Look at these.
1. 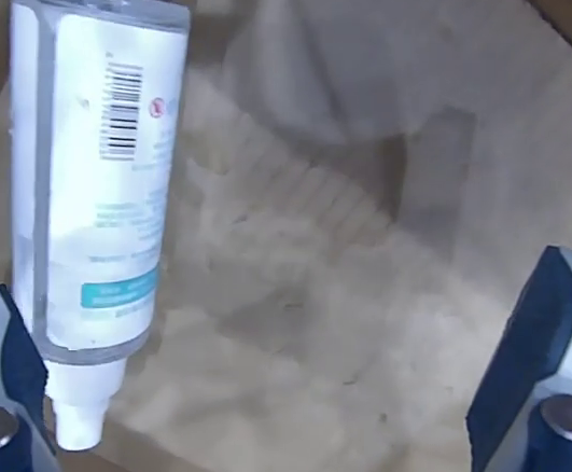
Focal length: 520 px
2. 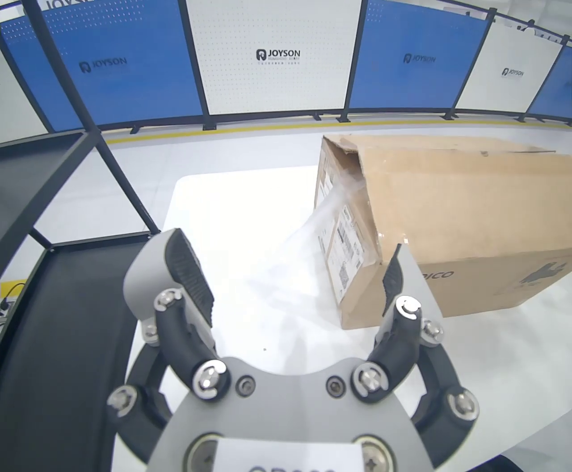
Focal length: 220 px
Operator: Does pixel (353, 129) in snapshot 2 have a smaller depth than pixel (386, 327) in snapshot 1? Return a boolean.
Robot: False
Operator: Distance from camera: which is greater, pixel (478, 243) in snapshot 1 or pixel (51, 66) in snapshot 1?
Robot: Pixel (478, 243) in snapshot 1
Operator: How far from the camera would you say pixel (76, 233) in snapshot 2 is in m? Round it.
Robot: About 1.17 m
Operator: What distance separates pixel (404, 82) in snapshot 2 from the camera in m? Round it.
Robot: About 2.21 m
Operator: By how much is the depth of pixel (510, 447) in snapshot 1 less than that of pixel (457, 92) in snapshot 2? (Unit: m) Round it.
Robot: 2.29 m
